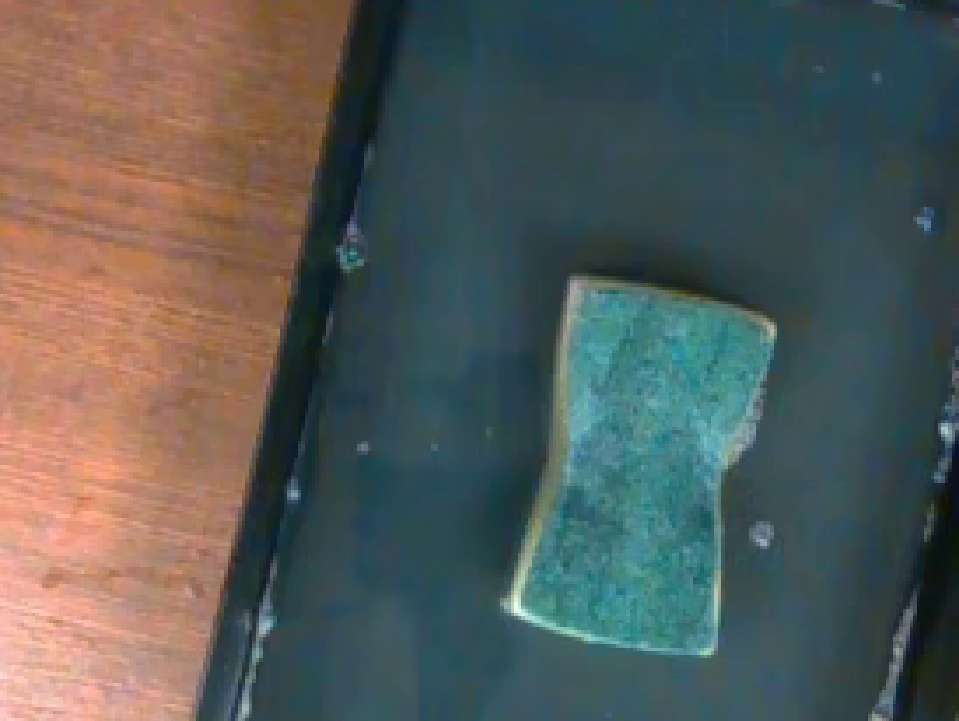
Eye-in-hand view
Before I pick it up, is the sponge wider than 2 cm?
Yes

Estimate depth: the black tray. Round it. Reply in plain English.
About 32 cm.

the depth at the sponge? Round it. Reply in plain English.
Close to 30 cm.

